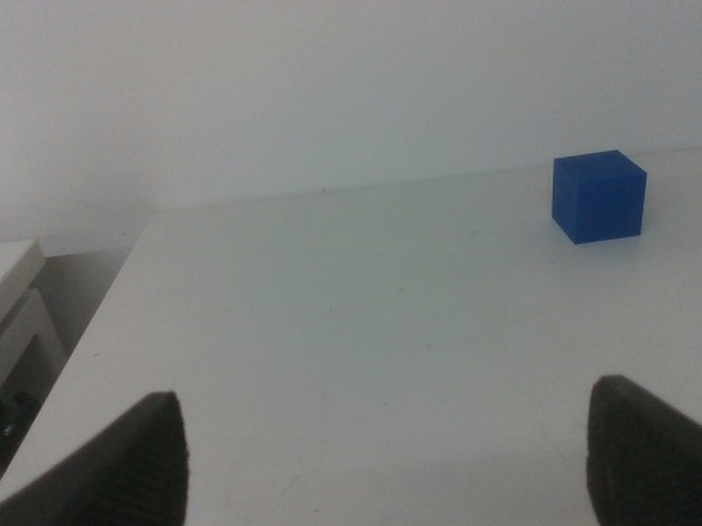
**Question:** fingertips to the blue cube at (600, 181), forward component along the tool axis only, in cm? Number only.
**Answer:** 36.7

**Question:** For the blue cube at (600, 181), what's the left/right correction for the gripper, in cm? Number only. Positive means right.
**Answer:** 16.3

